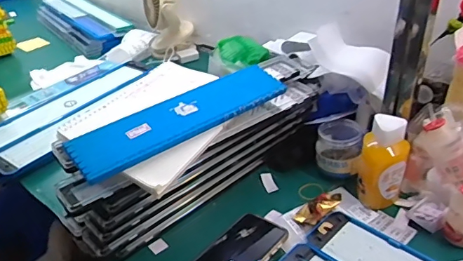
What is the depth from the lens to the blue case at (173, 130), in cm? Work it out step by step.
Edges: (76, 164), (276, 79)
True size across the line of sight ≈ 32.4 cm
Size in pixels = √((276 - 76)² + (164 - 79)²) = 217 px
Focal length ≈ 450 px
Distance = focal length × true size / size in pixels = 450 × 32.4 / 217 = 67.2 cm
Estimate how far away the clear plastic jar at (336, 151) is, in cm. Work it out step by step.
Edges: (341, 118), (341, 178)
True size across the line of sight ≈ 10.2 cm
Size in pixels = 178 - 118 = 60 px
Distance = focal length × true size / size in pixels = 450 × 10.2 / 60 = 76.5 cm
